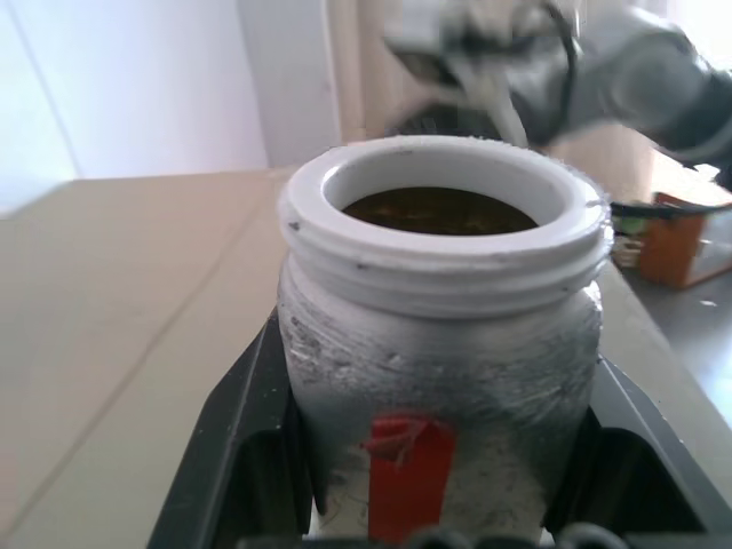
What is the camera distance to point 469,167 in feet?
0.22

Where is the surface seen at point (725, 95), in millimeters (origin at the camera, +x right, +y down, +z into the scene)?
(235, -119, 291)

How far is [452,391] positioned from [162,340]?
36.4cm

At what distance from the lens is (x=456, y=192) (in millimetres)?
70

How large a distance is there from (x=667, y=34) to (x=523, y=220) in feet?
0.98

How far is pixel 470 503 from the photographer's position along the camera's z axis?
6.2 centimetres

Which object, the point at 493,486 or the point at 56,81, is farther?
the point at 56,81

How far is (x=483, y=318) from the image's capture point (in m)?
0.05

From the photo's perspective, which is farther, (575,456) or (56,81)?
(56,81)

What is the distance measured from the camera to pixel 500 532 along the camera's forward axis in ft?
0.21

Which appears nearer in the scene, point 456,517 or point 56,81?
point 456,517

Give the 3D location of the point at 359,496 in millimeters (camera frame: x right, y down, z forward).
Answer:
(-1, 31, 64)

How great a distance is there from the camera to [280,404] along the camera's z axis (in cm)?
6.2

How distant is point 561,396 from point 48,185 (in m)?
0.95

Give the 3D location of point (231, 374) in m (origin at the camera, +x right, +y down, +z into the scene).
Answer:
(-0.021, 0.015, 0.068)

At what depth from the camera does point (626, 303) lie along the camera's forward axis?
1.101ft

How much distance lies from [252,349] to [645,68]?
0.32 metres

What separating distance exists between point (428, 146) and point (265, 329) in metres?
0.04

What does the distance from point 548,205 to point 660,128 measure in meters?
0.31

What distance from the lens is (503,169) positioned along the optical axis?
0.217 feet

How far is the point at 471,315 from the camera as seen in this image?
2.01 inches
